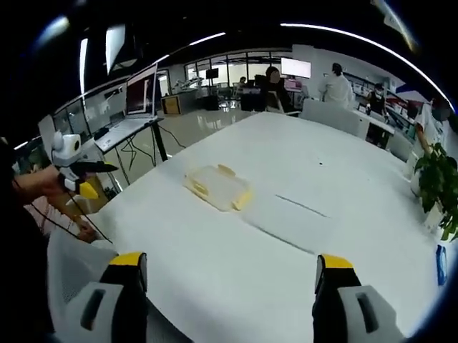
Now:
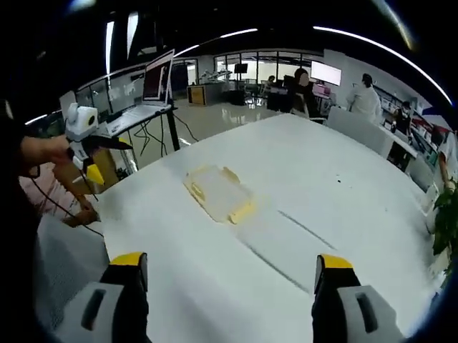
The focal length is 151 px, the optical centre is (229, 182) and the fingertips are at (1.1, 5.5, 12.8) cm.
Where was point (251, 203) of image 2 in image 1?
[249, 192]
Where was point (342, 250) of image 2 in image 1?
[336, 218]
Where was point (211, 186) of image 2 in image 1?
[210, 182]
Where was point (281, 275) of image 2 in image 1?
[287, 244]
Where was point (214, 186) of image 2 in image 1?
[213, 182]
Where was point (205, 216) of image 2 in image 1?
[210, 209]
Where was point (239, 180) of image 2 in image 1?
[234, 173]
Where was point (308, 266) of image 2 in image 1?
[310, 234]
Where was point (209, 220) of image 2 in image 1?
[214, 211]
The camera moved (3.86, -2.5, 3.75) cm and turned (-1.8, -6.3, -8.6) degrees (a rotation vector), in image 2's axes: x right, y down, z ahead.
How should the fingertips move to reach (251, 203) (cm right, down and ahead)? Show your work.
Match in image 1: (249, 192)
Lens distortion: small
With the camera's turn undone = (249, 192) rotated by (1.8, 6.3, 8.6) degrees = (265, 192)
Shift in x = 265 - 251 = 14 px
Pixels from centre = 265 - 229 = 36 px
Depth = (focal length * move right - pixels from centre * move ahead) / shift = (151 * 3.86 - 36 * 3.75) / 14 = (582.86 - 135) / 14 = 447.86 / 14 = 32.0 cm
Right of the camera: about 4.6 cm
Down from the camera: about 4.6 cm
Offset = (right, down, depth) - fingertips = (4.6, 4.6, 32.0) - (1.1, 5.5, 12.8) = (3.5, -0.9, 19.2) cm
Is that point where the fingertips would close? no
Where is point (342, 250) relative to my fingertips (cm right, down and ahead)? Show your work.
Match in image 1: (336, 218)
Lens distortion: too large to triangulate
Estimated depth: about 22.1 cm
Right of the camera: about 23.1 cm
Down from the camera: about 14.0 cm
Offset = (right, down, depth) - fingertips = (23.1, 14.0, 22.1) - (1.1, 5.5, 12.8) = (22.0, 8.5, 9.3) cm
Is that point where the fingertips would close? no
